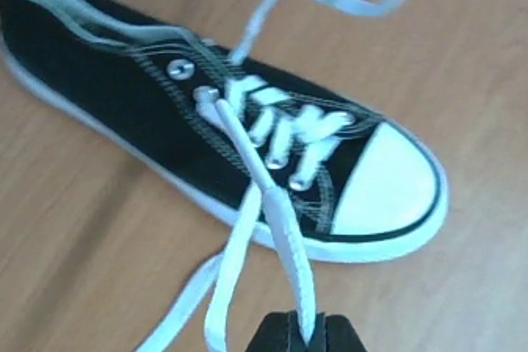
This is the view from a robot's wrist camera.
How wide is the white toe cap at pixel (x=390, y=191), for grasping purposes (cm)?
4.4 cm.
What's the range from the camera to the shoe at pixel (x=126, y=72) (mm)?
291 mm.
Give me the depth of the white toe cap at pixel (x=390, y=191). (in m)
0.316 m.
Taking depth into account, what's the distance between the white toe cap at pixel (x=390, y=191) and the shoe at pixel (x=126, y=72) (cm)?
14.4 cm.
